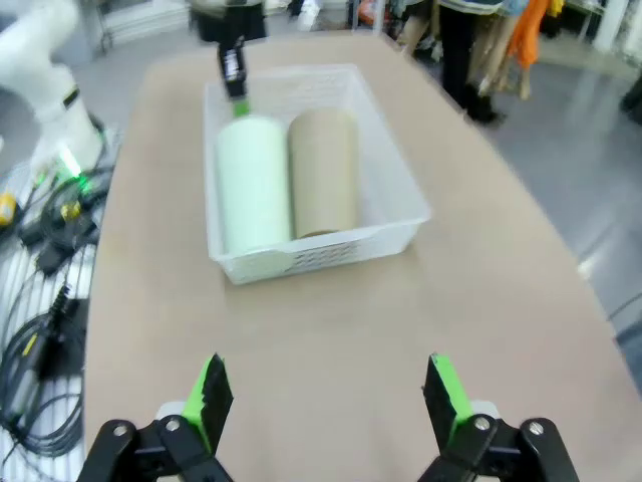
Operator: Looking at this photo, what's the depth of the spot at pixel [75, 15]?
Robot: ~51.2cm
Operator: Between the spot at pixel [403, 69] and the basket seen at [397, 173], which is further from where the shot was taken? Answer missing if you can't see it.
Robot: the spot at pixel [403, 69]
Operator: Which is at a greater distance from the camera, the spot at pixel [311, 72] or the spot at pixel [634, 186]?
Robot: the spot at pixel [634, 186]
